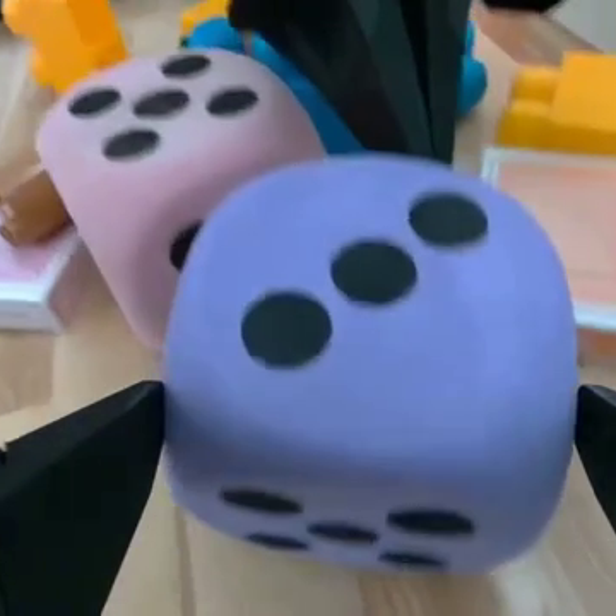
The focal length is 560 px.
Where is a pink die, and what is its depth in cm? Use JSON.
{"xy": [177, 125], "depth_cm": 16.3}
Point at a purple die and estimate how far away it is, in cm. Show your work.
Position in the image: (372, 351)
Endpoints: (167, 342), (578, 380)
Span in the image = √((578 − 167)² + (380 − 342)²) = 413 px
Actual span ≈ 7.6 cm
Distance from the camera = focal length × actual span / span in the image = 560 × 7.6 / 413 = 10.3 cm
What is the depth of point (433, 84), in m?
0.136
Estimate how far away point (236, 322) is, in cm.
10.3
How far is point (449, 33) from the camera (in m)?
0.139
